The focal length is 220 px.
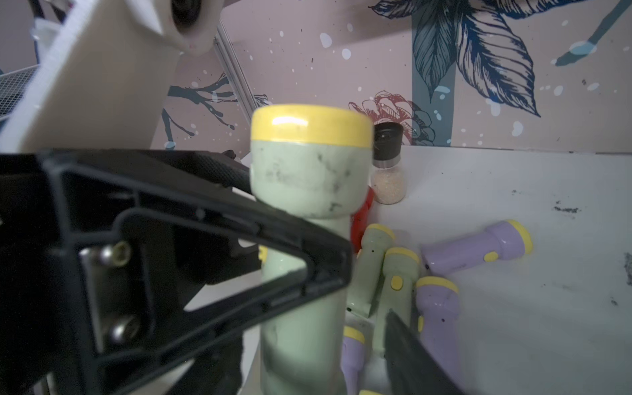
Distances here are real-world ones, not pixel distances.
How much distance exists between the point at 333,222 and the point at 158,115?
0.287 feet

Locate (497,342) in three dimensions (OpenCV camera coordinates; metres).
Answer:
(0.194, 0.144, 0.242)

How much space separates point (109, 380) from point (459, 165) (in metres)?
0.530

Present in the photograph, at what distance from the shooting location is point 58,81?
6.1 cm

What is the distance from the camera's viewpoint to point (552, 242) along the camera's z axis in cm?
29.9

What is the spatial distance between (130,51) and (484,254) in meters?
0.359

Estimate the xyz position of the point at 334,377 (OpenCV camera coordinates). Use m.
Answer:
(0.007, 0.068, 0.092)

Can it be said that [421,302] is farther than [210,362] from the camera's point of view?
Yes

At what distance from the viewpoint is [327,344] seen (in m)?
0.084

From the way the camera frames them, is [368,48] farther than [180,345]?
Yes

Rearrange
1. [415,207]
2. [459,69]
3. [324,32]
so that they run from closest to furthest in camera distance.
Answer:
1. [415,207]
2. [459,69]
3. [324,32]

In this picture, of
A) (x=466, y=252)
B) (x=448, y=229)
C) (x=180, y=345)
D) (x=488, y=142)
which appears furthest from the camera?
(x=488, y=142)

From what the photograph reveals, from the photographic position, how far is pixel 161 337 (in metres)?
0.068

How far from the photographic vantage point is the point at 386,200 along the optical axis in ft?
1.396

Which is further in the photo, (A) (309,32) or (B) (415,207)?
(A) (309,32)

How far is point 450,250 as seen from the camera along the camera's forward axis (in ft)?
0.960

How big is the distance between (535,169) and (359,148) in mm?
488

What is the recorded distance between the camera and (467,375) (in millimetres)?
230

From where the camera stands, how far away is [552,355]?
0.735ft

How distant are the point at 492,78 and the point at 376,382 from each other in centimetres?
51.5

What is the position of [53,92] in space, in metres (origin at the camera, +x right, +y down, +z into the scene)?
(-0.072, -0.027, 0.061)

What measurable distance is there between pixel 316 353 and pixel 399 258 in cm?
24.1

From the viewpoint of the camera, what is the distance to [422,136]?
0.559m
